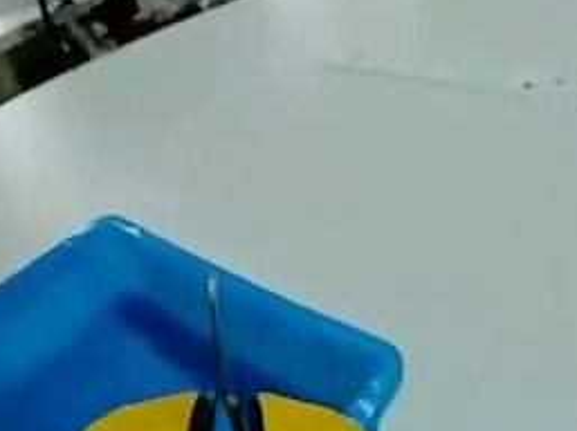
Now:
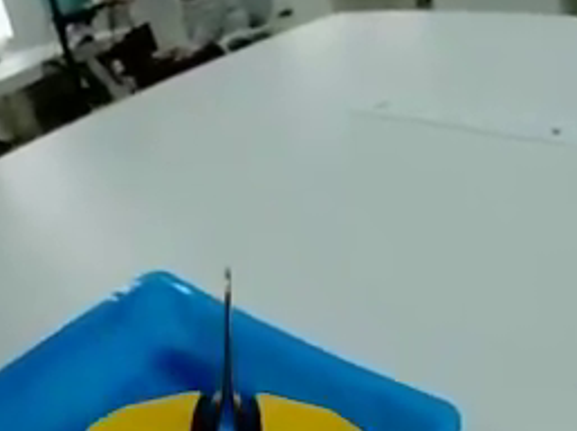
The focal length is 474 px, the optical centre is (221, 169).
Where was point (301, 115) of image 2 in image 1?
[272, 69]
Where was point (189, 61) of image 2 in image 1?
[168, 21]
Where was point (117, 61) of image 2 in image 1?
[99, 24]
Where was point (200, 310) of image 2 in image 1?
[153, 253]
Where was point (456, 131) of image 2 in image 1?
[426, 84]
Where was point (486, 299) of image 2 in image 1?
[446, 247]
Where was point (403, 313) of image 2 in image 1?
[360, 259]
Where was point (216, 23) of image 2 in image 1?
out of view
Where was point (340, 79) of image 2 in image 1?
[313, 35]
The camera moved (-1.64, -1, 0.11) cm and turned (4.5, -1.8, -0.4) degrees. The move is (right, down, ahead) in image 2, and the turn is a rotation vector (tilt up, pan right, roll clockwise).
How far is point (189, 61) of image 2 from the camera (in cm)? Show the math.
In image 1: (168, 21)
Lens distortion: small
With the camera's turn undone = (168, 21) rotated by (-4.5, 1.8, 0.4) degrees = (185, 61)
Shift in x = 185 - 189 = -4 px, too small to triangulate
Depth by eye ≈ 215.3 cm
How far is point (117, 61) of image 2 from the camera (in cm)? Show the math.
In image 1: (99, 24)
Lens distortion: too large to triangulate
Depth by eye ≈ 246.1 cm
